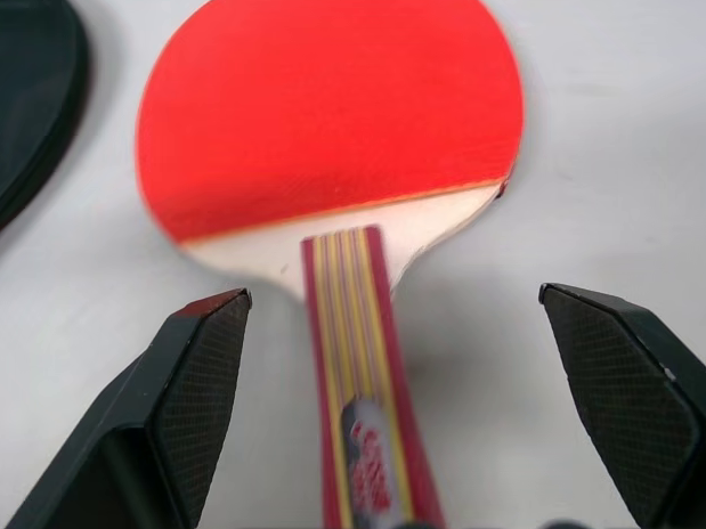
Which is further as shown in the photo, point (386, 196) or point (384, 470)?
point (386, 196)

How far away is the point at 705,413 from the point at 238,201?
136mm

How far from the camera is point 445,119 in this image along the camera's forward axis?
15.9cm

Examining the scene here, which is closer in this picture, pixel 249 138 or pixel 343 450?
pixel 343 450

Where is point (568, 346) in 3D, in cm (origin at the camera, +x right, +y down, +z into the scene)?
(4.5, 1.7, 9.3)

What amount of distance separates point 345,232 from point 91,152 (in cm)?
12.6

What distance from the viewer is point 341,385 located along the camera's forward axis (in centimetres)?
11.7

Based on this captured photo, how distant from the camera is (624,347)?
0.240 ft

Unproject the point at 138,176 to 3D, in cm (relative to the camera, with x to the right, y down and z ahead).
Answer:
(-8.0, -3.3, 16.3)

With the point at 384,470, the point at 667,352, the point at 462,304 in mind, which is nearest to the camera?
the point at 667,352

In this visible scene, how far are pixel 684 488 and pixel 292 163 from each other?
136 millimetres

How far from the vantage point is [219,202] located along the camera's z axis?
0.16 meters

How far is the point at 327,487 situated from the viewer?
10.9 cm

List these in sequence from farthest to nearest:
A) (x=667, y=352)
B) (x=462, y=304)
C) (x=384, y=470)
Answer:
(x=462, y=304), (x=384, y=470), (x=667, y=352)

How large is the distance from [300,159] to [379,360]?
0.260ft

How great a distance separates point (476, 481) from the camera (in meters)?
0.12

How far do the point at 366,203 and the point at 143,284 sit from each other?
0.282ft

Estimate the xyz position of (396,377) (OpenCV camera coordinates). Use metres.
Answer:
(0.011, 0.030, 0.117)

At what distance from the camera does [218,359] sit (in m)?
0.08

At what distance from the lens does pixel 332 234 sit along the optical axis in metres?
0.14

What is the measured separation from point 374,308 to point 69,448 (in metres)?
0.08

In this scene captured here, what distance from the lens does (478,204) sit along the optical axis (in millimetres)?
144

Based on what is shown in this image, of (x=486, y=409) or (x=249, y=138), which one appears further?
(x=249, y=138)
